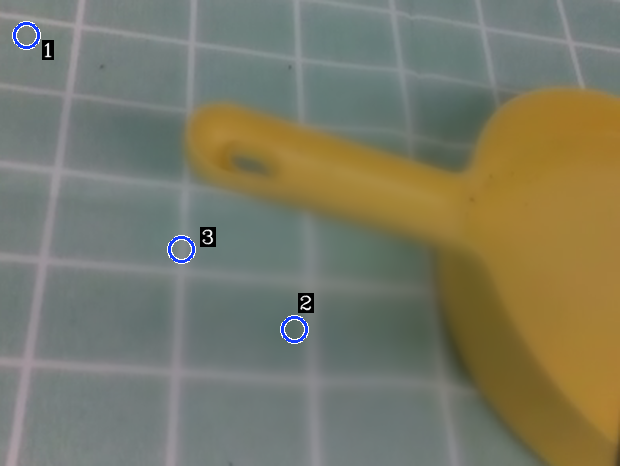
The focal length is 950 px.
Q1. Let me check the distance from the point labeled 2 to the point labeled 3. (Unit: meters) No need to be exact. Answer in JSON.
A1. {"result_m": 0.05}

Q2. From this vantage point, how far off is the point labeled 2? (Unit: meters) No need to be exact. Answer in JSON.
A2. {"result_m": 0.37}

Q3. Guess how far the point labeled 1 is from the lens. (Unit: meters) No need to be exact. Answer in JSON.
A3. {"result_m": 0.42}

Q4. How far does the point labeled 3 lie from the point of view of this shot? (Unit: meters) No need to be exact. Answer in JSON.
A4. {"result_m": 0.38}

